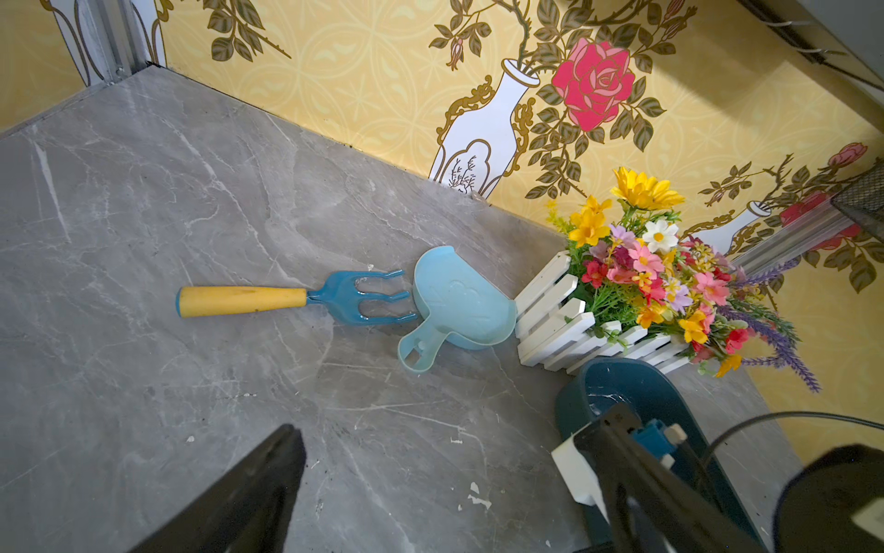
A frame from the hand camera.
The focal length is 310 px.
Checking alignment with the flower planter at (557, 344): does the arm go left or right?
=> Right
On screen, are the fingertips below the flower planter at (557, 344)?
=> Yes
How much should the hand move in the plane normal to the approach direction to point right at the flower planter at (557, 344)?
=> 12.7 centimeters to the right; 14.0 centimeters down
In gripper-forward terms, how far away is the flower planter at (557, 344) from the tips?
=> About 21.2 centimeters
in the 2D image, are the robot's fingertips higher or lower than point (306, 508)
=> Higher
